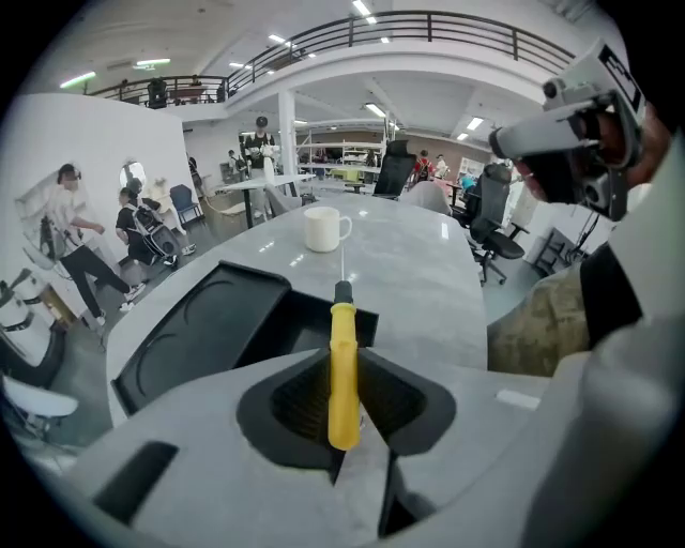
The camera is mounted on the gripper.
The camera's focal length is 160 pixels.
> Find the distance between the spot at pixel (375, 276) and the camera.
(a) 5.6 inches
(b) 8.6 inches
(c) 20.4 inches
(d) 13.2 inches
d
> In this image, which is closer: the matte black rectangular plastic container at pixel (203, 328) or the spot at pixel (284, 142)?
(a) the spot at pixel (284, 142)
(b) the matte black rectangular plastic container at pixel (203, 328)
b
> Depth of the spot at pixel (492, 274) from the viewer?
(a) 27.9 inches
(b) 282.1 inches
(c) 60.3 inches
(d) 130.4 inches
c
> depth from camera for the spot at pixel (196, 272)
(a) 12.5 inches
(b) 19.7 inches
a
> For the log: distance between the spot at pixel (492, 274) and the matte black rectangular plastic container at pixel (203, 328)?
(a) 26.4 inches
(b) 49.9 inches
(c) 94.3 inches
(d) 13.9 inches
c
